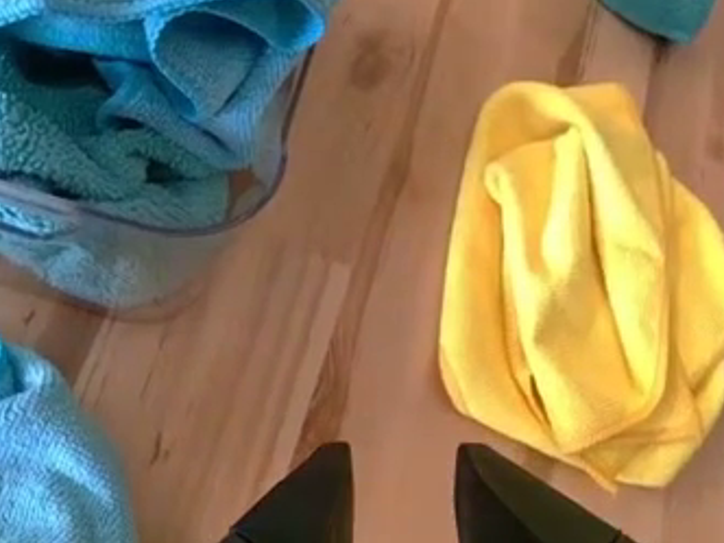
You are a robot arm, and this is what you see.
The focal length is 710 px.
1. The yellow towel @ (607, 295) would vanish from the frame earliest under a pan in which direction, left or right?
Left.
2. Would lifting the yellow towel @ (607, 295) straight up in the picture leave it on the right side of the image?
Yes.
